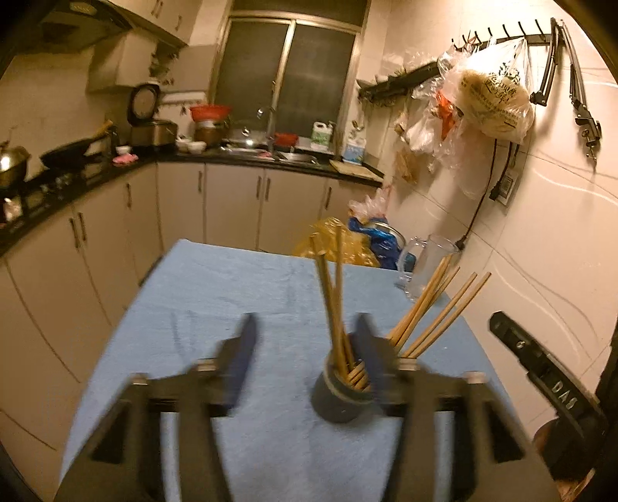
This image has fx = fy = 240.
measured depth of pixel (382, 65)	4.4 feet
pixel (364, 261) z distance from camera	2.9 feet
closer one (pixel (181, 73), pixel (374, 372))	Pixel (374, 372)
relative depth pixel (250, 78) wrt pixel (270, 344)	3.7 feet
pixel (382, 65) → pixel (364, 261) length	5.3 feet
3D distance between pixel (374, 372) and pixel (344, 177)	4.6 feet
distance camera to pixel (344, 177)	4.4 feet
